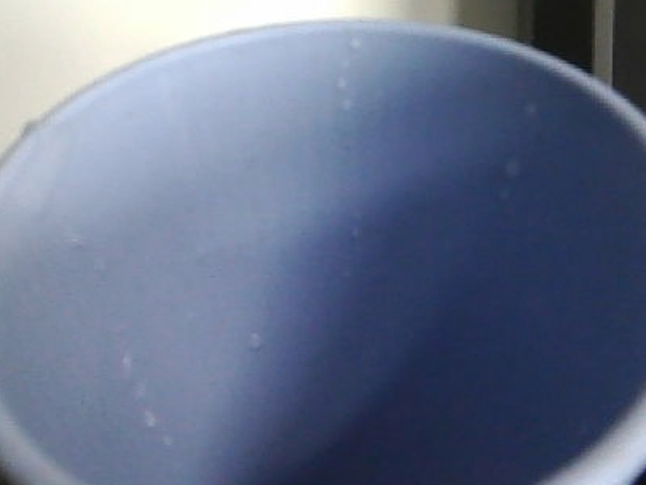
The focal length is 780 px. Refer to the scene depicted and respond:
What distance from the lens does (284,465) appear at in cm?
16.7

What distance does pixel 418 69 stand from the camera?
0.132 metres

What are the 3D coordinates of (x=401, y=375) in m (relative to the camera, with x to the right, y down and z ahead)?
(0.016, 0.027, 0.159)

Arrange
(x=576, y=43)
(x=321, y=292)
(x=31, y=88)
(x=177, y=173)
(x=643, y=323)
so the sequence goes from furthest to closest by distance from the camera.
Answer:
(x=31, y=88) > (x=576, y=43) > (x=321, y=292) > (x=177, y=173) > (x=643, y=323)

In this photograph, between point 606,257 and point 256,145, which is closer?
point 606,257

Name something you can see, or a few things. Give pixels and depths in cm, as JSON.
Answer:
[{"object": "cup", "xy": [337, 308], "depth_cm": 15.4}]

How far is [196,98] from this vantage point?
0.126 metres

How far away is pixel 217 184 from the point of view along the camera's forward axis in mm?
135

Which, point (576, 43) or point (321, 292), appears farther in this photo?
point (576, 43)

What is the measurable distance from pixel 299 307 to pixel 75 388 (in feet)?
0.171

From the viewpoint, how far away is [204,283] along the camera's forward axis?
0.140 meters

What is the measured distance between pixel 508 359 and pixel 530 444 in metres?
0.015

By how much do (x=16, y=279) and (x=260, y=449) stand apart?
0.078 m

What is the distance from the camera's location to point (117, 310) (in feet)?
0.406

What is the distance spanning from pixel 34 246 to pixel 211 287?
0.042 metres

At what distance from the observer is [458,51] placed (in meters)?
0.128

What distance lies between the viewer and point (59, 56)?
1.230ft

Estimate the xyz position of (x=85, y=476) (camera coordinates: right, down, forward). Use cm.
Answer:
(-3.1, 3.0, 10.5)
